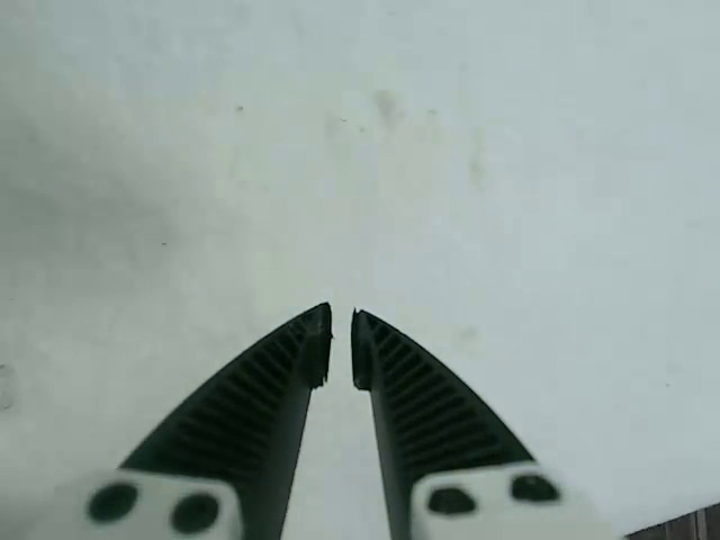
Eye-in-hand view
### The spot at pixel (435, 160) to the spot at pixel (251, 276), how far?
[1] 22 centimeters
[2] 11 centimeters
[2]

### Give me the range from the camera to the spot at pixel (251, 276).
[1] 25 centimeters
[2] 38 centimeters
[1]

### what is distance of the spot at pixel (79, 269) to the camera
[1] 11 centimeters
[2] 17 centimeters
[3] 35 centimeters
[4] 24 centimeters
[4]

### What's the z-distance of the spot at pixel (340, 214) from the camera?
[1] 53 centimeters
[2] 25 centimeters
[2]

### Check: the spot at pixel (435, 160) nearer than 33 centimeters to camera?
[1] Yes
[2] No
[1]

